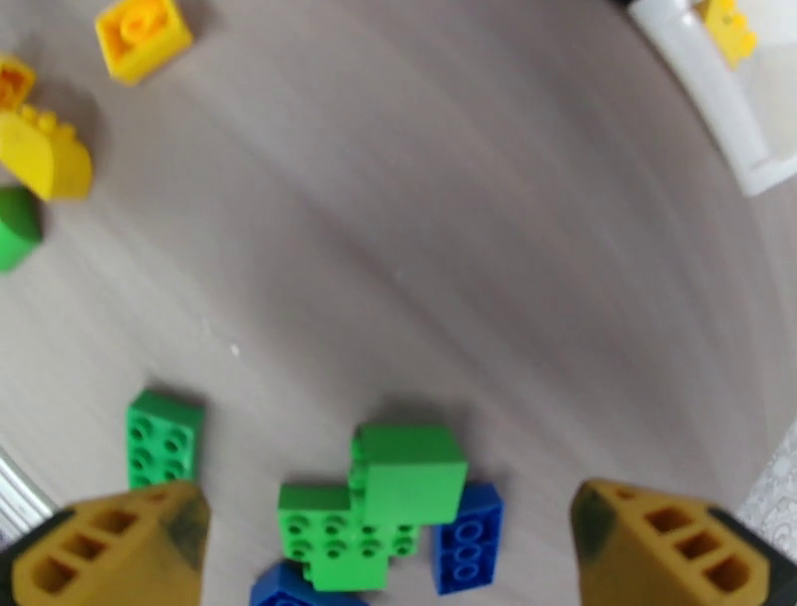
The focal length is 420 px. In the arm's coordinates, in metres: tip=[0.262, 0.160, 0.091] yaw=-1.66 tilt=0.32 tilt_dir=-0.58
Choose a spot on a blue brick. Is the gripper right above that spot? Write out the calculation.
Blue brick: at (466, 543)
Spot straight below the gripper: (368, 387)
Offset right in the picture ≈ 0.043 m
Offset up in the picture ≈ -0.080 m
Picture right, in the arm's axes = (cos(yaw), sin(yaw)) = (cos(-1.66), sin(-1.66)) = (-0.089, -0.996)
Picture up, in the arm's axes = (-sin(yaw), cos(yaw)) = (0.996, -0.089)
Move = offset right * picture right + offset up * picture up = 0.043 * (-0.089, -0.996) + (-0.080) * (0.996, -0.089) = (-0.084, -0.036) m
Target = tip + move = (0.262, 0.160) + (-0.084, -0.036) = (0.178, 0.124) m
Length of the move = sqrt((-0.084)^2 + (-0.036)^2) = 0.091 m
Lined up (within 0.02 m)? 0.091 >= 0.02, so no
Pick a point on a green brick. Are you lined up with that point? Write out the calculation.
Green brick: at (164, 426)
Spot straight below the gripper: (368, 387)
Offset right in the picture ≈ -0.085 m
Offset up in the picture ≈ -0.009 m
Picture right, in the arm's axes = (cos(yaw), sin(yaw)) = (cos(-1.66), sin(-1.66)) = (-0.089, -0.996)
Picture up, in the arm's axes = (-sin(yaw), cos(yaw)) = (0.996, -0.089)
Move = offset right * picture right + offset up * picture up = -0.085 * (-0.089, -0.996) + (-0.009) * (0.996, -0.089) = (-0.001, 0.085) m
Target = tip + move = (0.262, 0.160) + (-0.001, 0.085) = (0.261, 0.245) m
Length of the move = sqrt((-0.001)^2 + 0.085^2) = 0.085 m
Lined up (within 0.02 m)? 0.085 >= 0.02, so no
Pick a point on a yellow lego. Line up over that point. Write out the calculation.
Yellow lego: at (139, 32)
Spot straight below the gripper: (368, 387)
Offset right in the picture ≈ -0.091 m
Offset up in the picture ≈ 0.149 m
Picture right, in the arm's axes = (cos(yaw), sin(yaw)) = (cos(-1.66), sin(-1.66)) = (-0.089, -0.996)
Picture up, in the arm's axes = (-sin(yaw), cos(yaw)) = (0.996, -0.089)
Move = offset right * picture right + offset up * picture up = -0.091 * (-0.089, -0.996) + 0.149 * (0.996, -0.089) = (0.157, 0.077) m
Target = tip + move = (0.262, 0.160) + (0.157, 0.077) = (0.419, 0.237) m
Length of the move = sqrt(0.157^2 + 0.077^2) = 0.175 m
Lined up before the move (within 0.02 m)? 0.175 >= 0.02, so no
